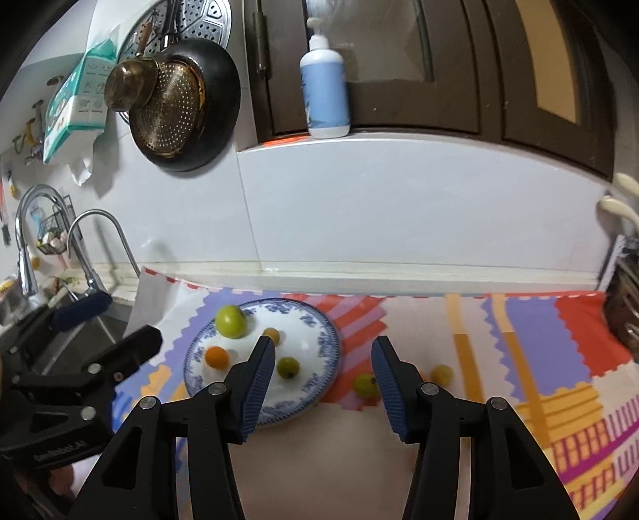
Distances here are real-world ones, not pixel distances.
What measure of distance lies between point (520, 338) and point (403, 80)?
0.425 m

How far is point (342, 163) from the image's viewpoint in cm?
29.8

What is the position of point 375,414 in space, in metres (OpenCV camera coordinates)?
(0.057, 0.150, 0.232)

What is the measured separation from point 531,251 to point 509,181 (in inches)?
5.20

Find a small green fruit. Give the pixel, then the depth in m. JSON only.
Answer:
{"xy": [364, 385], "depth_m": 0.242}

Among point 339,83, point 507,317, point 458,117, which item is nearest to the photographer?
point 339,83

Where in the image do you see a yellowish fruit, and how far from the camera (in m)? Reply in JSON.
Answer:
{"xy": [440, 373], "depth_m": 0.240}

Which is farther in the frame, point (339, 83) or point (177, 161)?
point (177, 161)

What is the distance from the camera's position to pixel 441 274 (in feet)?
1.162

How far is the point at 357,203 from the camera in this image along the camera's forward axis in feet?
1.067

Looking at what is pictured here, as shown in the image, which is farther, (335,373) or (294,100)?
(294,100)

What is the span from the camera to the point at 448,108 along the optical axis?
0.273 meters

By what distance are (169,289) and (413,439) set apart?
0.487 m

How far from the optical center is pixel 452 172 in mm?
272

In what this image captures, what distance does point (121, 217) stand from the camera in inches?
16.40

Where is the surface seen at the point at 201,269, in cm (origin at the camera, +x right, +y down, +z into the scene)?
(-23.8, -1.1, 44.1)

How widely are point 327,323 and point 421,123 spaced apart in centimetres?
32.9

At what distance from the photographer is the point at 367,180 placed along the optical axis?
1.002ft

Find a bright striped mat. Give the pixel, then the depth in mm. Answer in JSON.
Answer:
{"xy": [531, 328], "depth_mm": 279}

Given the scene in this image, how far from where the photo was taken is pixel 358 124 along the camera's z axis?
0.320m
